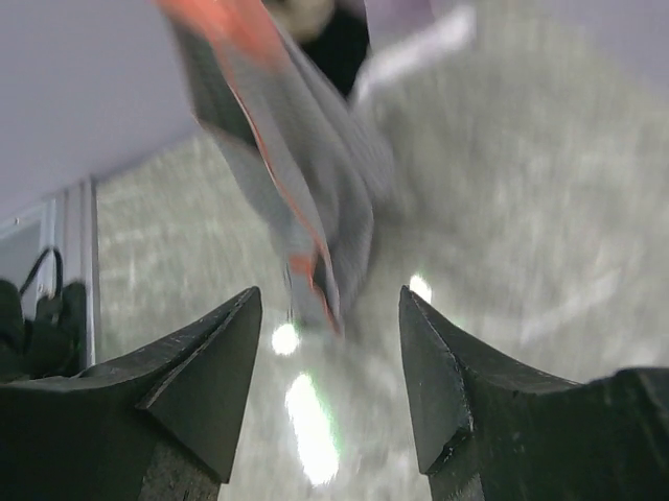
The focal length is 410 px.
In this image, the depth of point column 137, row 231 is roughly five hundred seventy-three millimetres.
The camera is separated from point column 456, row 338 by ninety-seven millimetres.
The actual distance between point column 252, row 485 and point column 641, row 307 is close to three hundred eighty-five millimetres.
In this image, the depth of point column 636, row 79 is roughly four hundred sixty-seven millimetres.
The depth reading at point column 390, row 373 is three hundred ninety-one millimetres.
